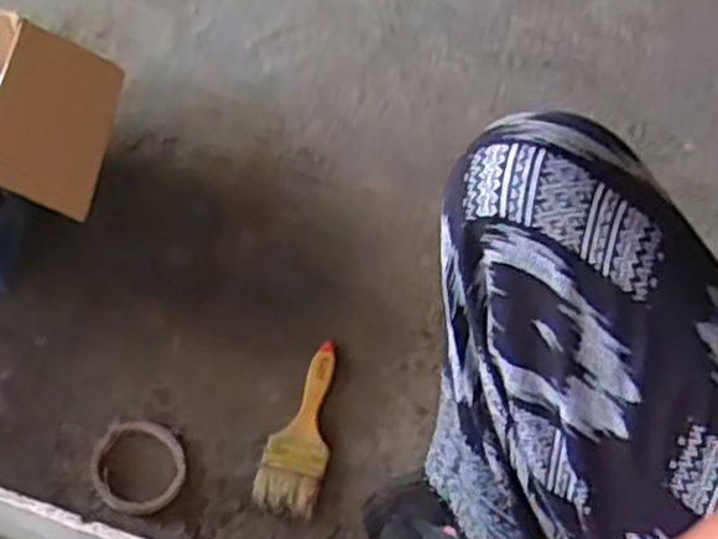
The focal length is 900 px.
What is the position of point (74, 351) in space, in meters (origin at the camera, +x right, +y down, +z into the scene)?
(-0.275, 0.079, 0.871)

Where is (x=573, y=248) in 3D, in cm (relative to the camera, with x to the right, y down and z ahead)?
(10.8, -1.1, 45.1)

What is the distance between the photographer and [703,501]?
1.501ft

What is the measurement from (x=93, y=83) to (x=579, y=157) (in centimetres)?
61.3

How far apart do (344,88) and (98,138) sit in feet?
1.230

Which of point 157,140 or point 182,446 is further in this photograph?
point 157,140

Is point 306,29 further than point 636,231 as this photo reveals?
Yes

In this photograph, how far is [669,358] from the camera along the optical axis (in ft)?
1.479

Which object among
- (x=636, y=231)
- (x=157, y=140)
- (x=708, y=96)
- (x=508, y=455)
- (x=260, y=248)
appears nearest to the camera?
(x=636, y=231)

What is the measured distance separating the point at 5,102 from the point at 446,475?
545 millimetres

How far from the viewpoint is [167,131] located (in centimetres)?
110.2

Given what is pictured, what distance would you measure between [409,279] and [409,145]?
191 mm

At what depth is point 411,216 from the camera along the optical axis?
1.037 metres

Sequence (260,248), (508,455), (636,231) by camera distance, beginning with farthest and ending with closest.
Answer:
1. (260,248)
2. (508,455)
3. (636,231)

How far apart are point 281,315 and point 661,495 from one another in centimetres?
53.7

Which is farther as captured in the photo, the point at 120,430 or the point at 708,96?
the point at 708,96

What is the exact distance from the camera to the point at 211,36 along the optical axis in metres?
1.161

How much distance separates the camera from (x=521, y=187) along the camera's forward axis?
0.454 meters

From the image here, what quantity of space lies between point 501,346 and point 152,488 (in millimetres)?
454

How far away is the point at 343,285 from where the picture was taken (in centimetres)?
97.7

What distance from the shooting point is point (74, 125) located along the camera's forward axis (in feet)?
2.922

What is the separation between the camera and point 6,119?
0.853 m

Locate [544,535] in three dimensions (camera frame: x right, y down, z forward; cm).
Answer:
(12.3, 17.7, 59.9)
